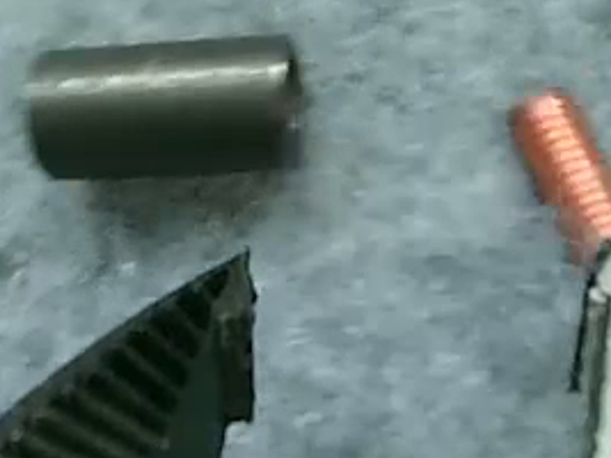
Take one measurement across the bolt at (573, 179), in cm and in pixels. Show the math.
True size ≈ 2.1 cm
Opposite edges: (531, 96), (604, 241)
Apparent size = √((604 − 531)² + (241 − 96)²) = 162 px
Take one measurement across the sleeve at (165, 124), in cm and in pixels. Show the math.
True size ≈ 1.7 cm
Opposite edges: (160, 41), (169, 174)
Apparent size = √((169 − 160)² + (174 − 41)²) = 133 px
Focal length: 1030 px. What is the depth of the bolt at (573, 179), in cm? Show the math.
Distance = focal length × true size / apparent size = 1030 × 2.1 / 162 = 13.4 cm
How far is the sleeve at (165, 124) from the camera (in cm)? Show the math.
Distance = focal length × true size / apparent size = 1030 × 1.7 / 133 = 13.2 cm
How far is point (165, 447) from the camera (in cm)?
9.9
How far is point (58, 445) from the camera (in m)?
0.10
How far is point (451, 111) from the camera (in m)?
0.14
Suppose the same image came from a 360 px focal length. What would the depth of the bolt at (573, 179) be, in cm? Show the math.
Distance = focal length × true size / apparent size = 360 × 2.1 / 162 = 4.7 cm
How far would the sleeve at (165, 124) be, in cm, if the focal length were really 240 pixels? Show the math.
Distance = focal length × true size / apparent size = 240 × 1.7 / 133 = 3.1 cm
